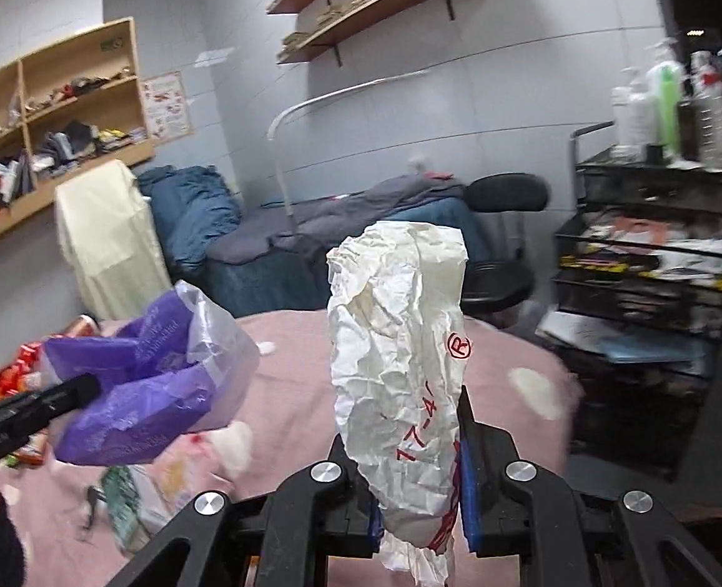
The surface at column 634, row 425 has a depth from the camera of 28 inches.
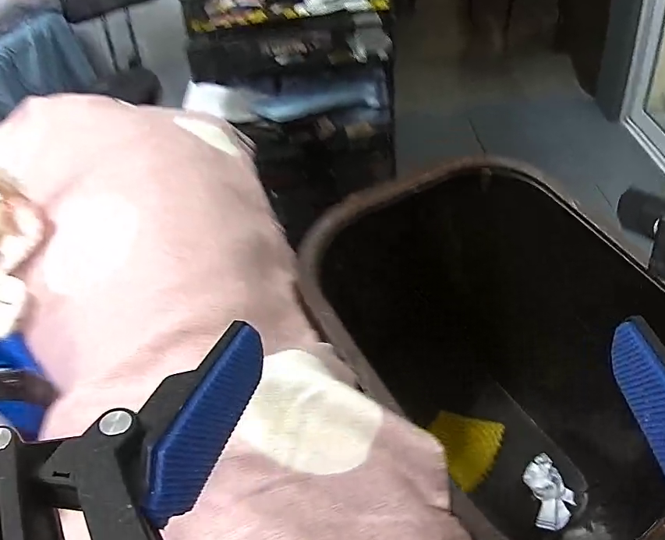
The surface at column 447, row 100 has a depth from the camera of 67 inches.
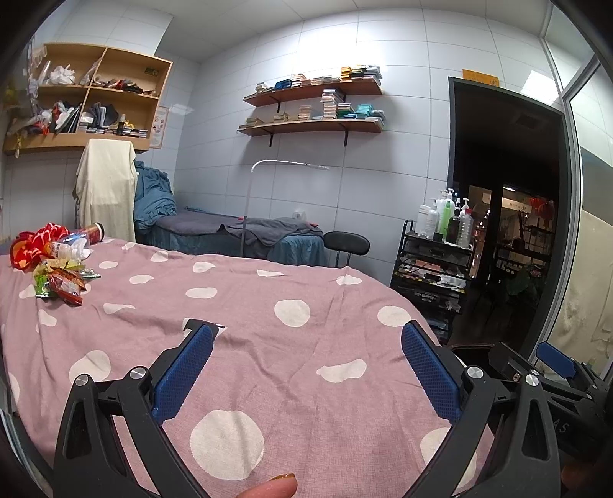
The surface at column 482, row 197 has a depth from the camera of 131 inches.
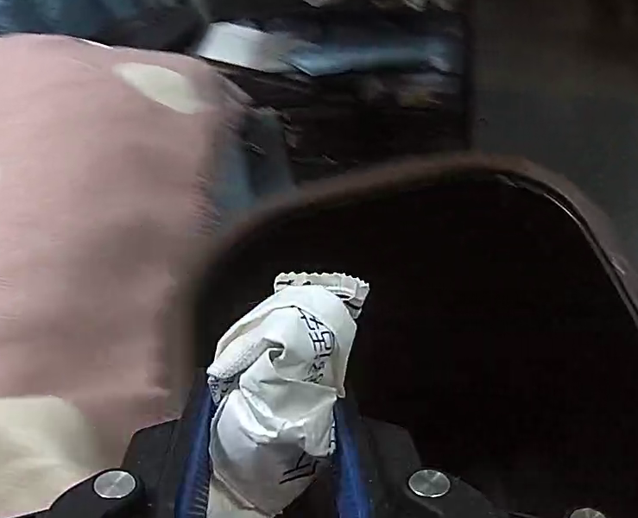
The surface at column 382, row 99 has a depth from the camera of 27 inches.
